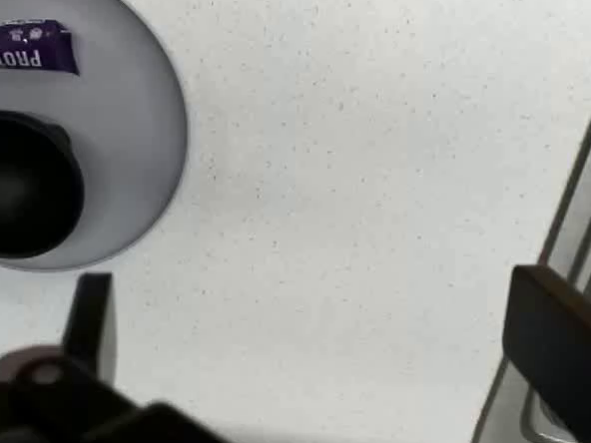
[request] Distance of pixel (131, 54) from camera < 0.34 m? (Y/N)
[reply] N.
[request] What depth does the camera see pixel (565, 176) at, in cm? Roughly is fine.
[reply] 62 cm.
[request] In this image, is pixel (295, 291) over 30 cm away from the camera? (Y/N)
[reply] Y.
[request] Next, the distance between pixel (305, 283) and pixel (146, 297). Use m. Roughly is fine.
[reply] 0.14 m.
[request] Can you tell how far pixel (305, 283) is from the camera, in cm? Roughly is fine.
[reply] 66 cm.
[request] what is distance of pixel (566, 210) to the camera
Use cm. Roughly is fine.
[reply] 64 cm.
